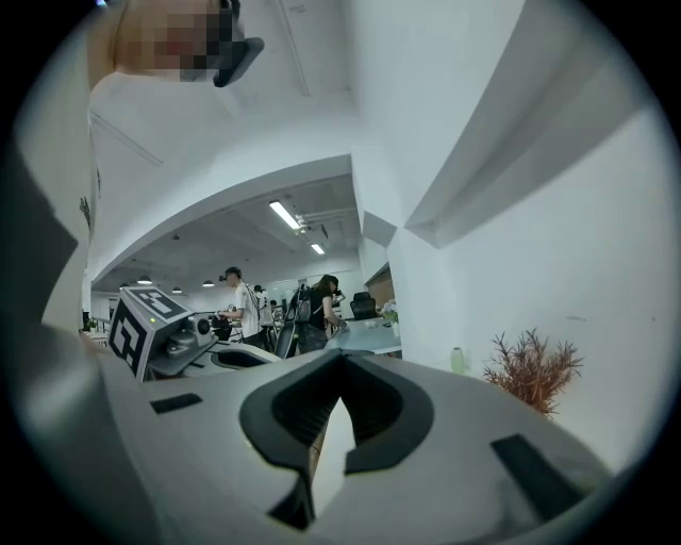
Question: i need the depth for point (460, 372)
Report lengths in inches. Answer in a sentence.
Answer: In this image, the depth of point (460, 372) is roughly 20.3 inches.

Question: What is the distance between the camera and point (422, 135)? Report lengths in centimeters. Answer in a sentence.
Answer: The camera sees point (422, 135) at a depth of 37.6 centimeters.

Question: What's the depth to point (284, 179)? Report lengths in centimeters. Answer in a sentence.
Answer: Point (284, 179) appears at a camera distance of 114.1 centimeters.

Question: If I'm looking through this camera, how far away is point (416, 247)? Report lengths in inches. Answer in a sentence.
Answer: The estimated depth of point (416, 247) from the camera is 30.0 inches.

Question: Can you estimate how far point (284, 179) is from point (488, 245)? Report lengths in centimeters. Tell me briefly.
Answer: Straight-line distance, point (488, 245) to point (284, 179): 135.1 centimeters.

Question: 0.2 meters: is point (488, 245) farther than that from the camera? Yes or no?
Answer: Yes.

